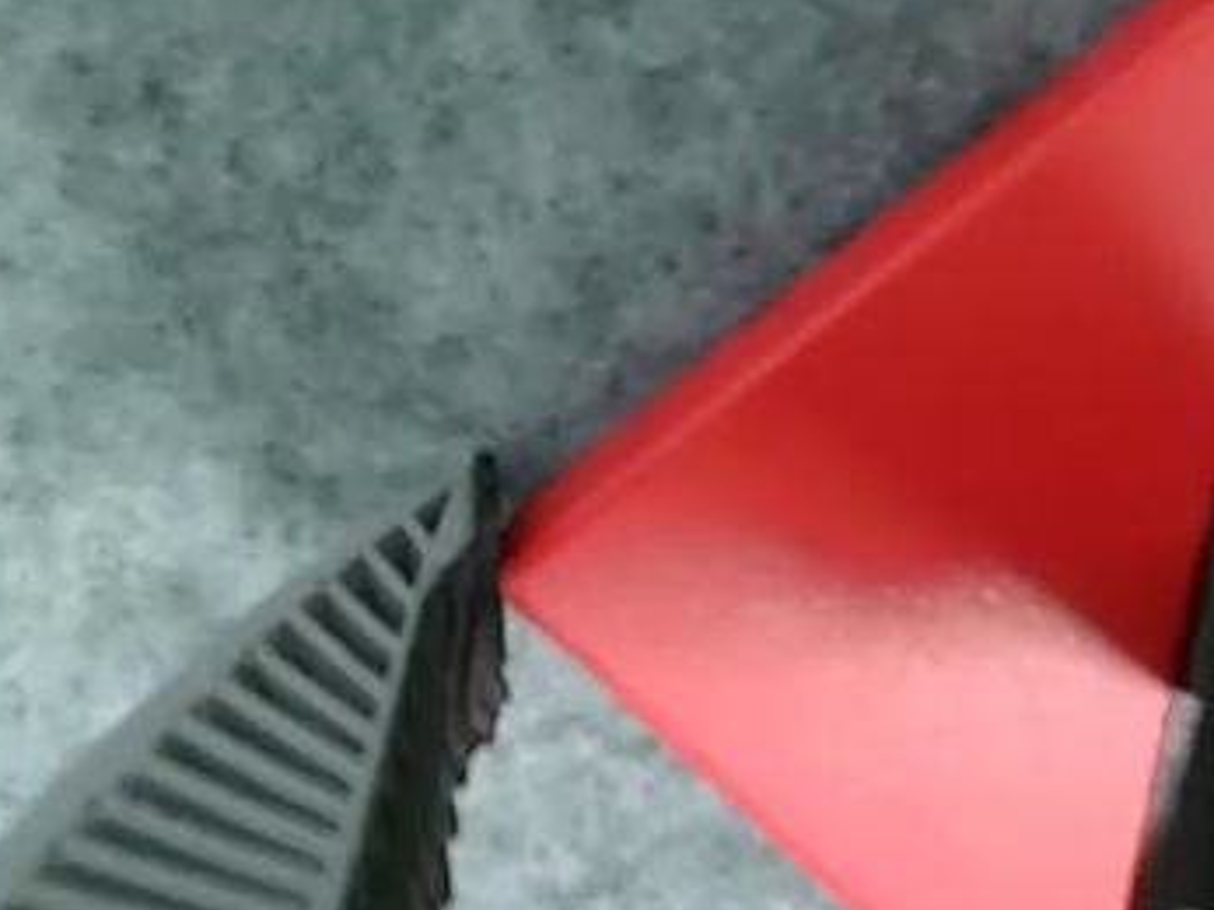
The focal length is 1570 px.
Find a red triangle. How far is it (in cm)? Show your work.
Location: (879, 561)
Edges: (669, 386), (1213, 505)
Size in the image = √((1213 - 669)² + (505 - 386)²) = 557 px
Actual size ≈ 4.4 cm
Distance from the camera = focal length × actual size / size in the image = 1570 × 4.4 / 557 = 12.4 cm
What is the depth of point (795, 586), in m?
0.127
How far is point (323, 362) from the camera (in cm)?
13.7
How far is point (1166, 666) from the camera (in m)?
0.129
